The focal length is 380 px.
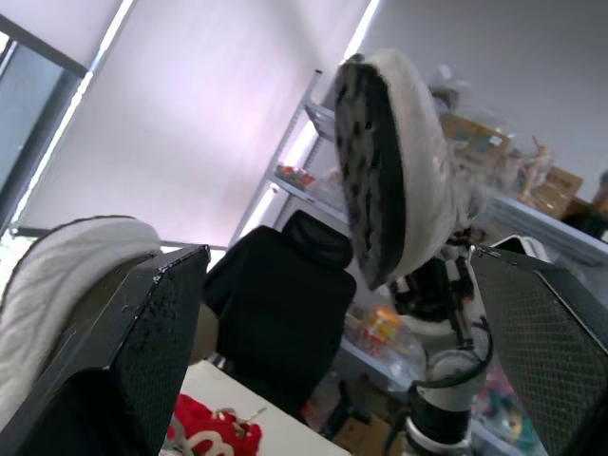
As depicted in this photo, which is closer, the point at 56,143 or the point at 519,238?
the point at 519,238

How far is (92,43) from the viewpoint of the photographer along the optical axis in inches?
37.60

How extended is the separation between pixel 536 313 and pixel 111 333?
7.7 centimetres

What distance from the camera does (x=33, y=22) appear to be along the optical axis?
32.34 inches

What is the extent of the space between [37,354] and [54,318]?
0.02 meters

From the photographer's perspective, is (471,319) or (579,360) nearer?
(579,360)

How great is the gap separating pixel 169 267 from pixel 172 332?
0.044 feet

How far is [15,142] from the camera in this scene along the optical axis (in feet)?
3.04

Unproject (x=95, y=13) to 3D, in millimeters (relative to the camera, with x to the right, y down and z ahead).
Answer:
(-519, -536, 925)

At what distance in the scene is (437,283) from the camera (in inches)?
11.10

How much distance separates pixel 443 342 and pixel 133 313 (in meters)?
0.32

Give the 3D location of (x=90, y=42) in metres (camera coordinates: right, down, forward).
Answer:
(-0.545, -0.478, 0.949)

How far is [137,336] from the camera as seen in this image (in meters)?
0.06

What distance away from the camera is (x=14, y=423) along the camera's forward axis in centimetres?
5.1

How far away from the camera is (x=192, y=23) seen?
1.18 m

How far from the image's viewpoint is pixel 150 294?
0.222ft

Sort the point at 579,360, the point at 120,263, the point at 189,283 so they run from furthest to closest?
the point at 120,263
the point at 189,283
the point at 579,360

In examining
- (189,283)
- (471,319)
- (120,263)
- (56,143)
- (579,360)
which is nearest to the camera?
(579,360)

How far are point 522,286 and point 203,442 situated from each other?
52.3cm

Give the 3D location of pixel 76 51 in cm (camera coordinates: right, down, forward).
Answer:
(-57.0, -44.5, 93.1)

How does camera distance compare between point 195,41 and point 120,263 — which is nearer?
point 120,263

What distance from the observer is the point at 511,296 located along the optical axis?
0.08 metres

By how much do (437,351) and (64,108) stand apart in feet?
3.46
